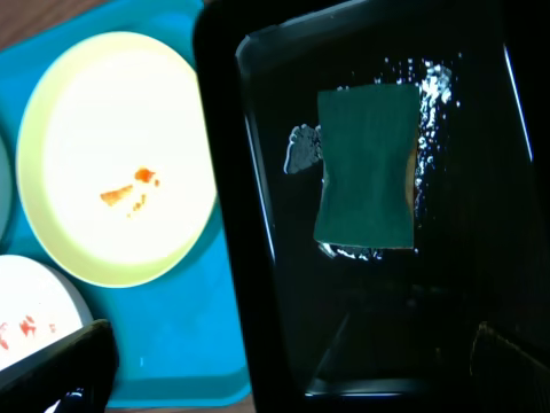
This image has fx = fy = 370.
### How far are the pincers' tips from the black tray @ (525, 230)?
My estimate: 17.5 cm.

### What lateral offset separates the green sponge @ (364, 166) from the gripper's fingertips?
4.0 cm right, roughly.

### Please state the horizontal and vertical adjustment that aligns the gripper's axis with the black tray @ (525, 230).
It's 13.1 cm right and 2.8 cm down.

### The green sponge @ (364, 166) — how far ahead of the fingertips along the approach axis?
About 12.7 cm along the axis.

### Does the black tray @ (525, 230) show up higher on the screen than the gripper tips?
Yes.

